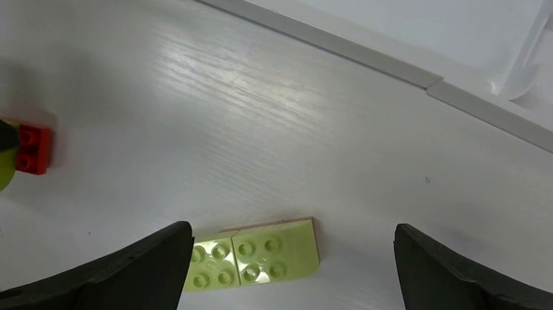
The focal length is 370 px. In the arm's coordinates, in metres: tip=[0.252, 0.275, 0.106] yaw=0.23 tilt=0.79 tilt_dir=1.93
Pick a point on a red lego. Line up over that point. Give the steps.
Red lego: at (33, 150)
Where the gripper would land: (316, 202)
Error right in the image ≈ -0.188 m
Error up in the image ≈ 0.034 m
Image right, in the arm's axes = (cos(yaw), sin(yaw)) = (cos(0.23), sin(0.23)) = (0.974, 0.228)
Image up, in the arm's axes = (-sin(yaw), cos(yaw)) = (-0.228, 0.974)
Move = error right · image right + error up · image up = -0.188 · (0.974, 0.228) + 0.034 · (-0.228, 0.974) = (-0.191, -0.010) m
New position = tip + move = (0.252, 0.275) + (-0.191, -0.010) = (0.061, 0.265) m
Distance to move = √((-0.191)² + (-0.010)²) = 0.191 m
Lined up to begin with (within 0.02 m)? 0.191 ≥ 0.02, so no
